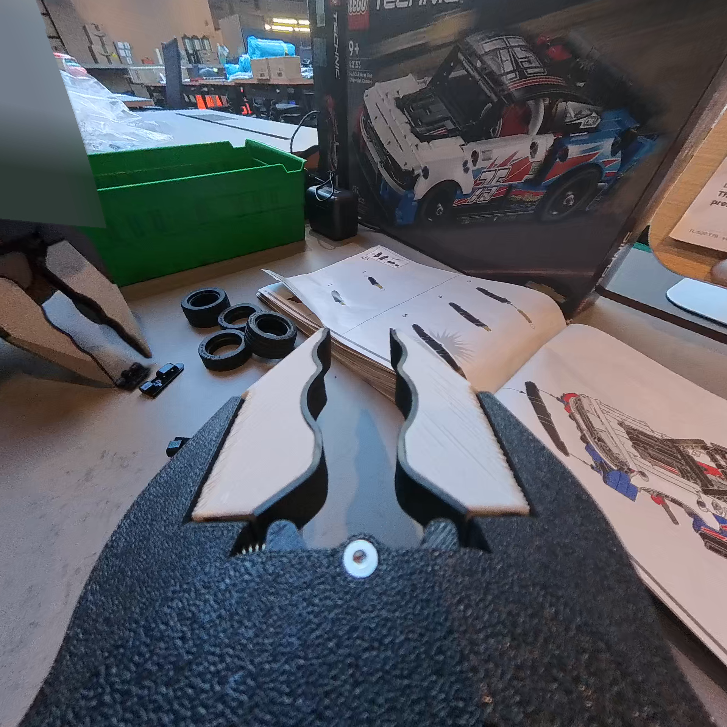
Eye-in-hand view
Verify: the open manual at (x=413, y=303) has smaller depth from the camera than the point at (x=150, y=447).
no
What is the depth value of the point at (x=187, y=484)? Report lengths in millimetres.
That's 68mm.
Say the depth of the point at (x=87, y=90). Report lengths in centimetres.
I'd say 56.4cm.
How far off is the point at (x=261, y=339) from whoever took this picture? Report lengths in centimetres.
It's 25.2cm away.
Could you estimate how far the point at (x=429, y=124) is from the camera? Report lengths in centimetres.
Maybe 34.3cm.
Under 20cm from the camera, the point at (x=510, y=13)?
no
